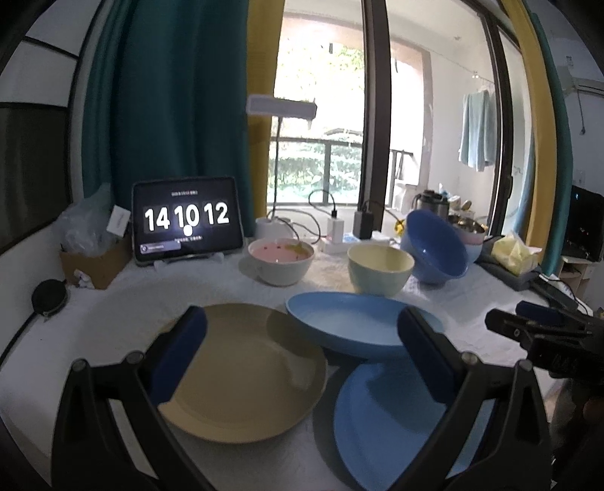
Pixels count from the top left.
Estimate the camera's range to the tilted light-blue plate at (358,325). About 0.307 m
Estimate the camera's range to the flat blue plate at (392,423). About 0.152 m
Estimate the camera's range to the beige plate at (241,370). About 0.217 m
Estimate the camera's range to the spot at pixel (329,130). About 1.977 m
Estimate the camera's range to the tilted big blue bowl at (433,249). About 0.448 m
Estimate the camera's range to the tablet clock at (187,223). About 0.450 m
